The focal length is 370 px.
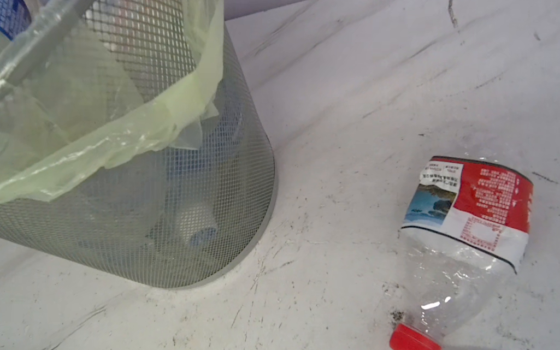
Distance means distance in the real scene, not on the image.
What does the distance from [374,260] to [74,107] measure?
0.911 feet

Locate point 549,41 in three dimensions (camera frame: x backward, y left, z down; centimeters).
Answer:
(-39.4, -24.9, -11.7)

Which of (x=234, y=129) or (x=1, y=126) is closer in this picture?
(x=1, y=126)

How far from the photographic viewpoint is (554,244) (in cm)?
31.6

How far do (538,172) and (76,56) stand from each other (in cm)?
36.0

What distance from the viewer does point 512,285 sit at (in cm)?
30.9

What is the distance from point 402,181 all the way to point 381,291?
0.100 meters

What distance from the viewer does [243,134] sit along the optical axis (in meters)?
0.291

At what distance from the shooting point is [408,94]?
407 millimetres

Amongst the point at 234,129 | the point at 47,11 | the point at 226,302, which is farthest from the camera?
the point at 226,302

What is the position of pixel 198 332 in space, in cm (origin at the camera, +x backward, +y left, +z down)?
(-34.6, 8.1, 14.3)

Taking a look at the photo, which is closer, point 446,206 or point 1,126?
point 1,126

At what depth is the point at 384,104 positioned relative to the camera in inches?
16.13

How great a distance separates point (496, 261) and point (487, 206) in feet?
0.123

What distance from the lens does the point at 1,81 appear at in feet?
0.379

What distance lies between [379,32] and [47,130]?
0.403 m

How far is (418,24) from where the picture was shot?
0.443 meters

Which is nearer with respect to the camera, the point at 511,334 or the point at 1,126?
the point at 1,126

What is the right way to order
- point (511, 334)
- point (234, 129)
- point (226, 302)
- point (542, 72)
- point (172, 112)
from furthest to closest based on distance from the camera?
point (542, 72), point (226, 302), point (511, 334), point (234, 129), point (172, 112)

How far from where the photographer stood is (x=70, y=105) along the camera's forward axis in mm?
136

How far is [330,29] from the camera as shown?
477mm

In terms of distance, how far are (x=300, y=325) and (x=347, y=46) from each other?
0.302 metres

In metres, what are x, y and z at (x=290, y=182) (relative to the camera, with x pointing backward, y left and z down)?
(-0.397, -0.008, 0.007)
